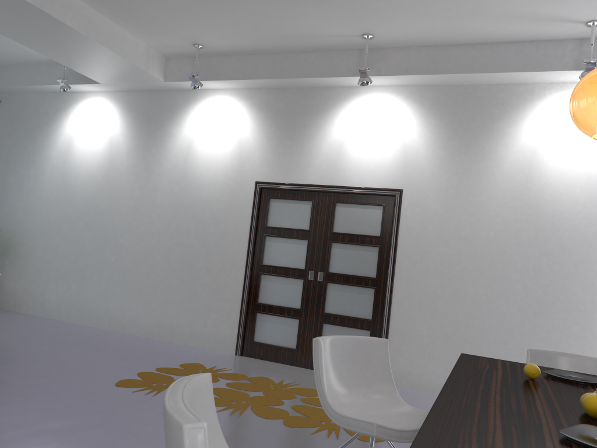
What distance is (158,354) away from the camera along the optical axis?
5602mm

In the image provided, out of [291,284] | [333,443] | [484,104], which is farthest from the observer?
[291,284]

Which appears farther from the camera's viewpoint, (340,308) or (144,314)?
(144,314)

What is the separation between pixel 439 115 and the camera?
5470 mm

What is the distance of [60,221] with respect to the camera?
7234 millimetres

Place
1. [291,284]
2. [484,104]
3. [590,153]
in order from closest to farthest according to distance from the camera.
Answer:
[590,153] → [484,104] → [291,284]

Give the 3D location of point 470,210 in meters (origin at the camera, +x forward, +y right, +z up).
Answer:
(5.26, 1.75, 0.14)

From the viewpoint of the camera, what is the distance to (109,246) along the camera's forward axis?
688 cm

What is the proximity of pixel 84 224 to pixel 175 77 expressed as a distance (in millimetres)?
2388

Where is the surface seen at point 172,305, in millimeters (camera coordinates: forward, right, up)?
(6429, -1570, -1011)

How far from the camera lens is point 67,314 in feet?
23.0

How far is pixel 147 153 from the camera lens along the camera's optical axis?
6.80m

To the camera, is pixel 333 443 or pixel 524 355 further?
pixel 524 355

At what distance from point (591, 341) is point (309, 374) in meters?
2.72

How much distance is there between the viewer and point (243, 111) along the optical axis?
6343mm

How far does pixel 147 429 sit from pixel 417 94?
13.7 ft

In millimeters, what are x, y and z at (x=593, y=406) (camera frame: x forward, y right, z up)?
(1698, 968, -600)

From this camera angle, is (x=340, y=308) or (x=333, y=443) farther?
(x=340, y=308)

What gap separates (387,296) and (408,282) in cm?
26

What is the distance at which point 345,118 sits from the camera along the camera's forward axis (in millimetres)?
5851

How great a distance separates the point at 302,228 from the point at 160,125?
244 cm

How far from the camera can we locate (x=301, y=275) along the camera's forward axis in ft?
19.3

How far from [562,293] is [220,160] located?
405 cm
